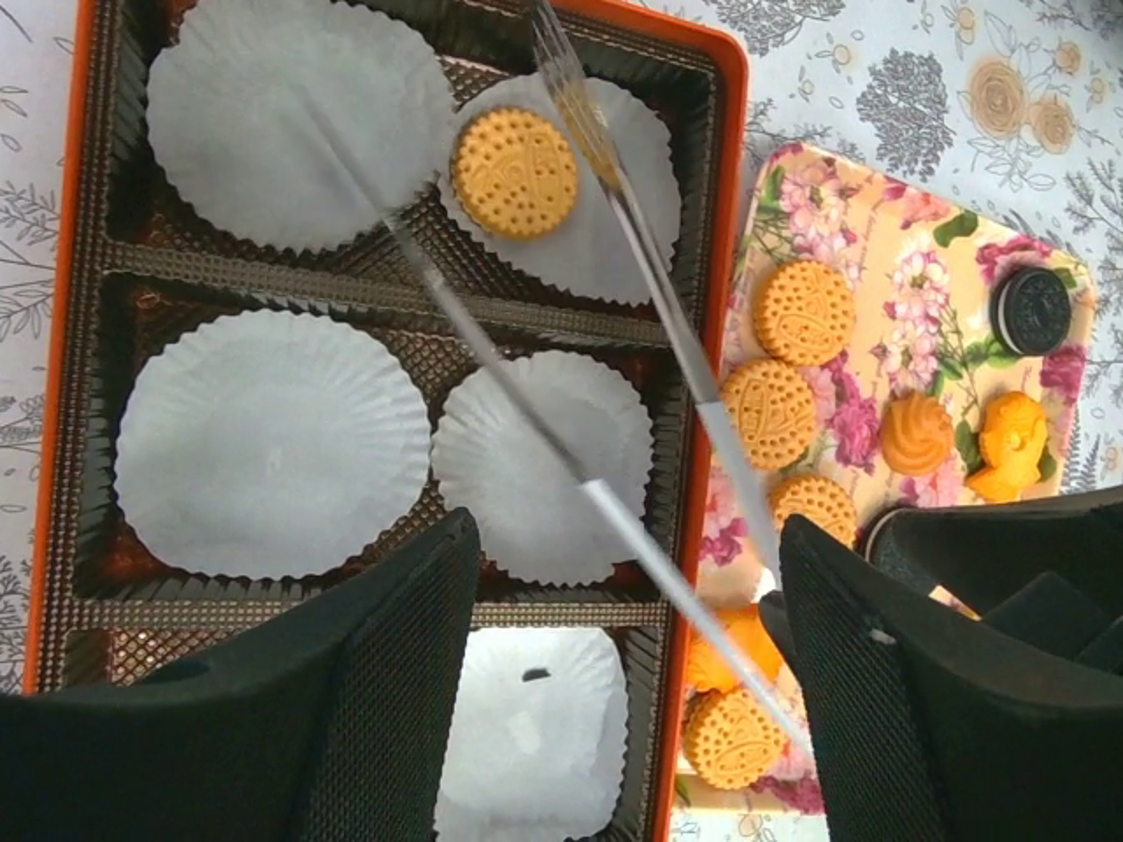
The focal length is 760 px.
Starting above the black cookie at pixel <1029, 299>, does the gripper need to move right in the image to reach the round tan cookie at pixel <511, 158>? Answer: no
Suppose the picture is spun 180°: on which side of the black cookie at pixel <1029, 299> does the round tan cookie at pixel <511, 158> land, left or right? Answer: right
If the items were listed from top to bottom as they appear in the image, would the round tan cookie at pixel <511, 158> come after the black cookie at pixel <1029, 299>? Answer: no
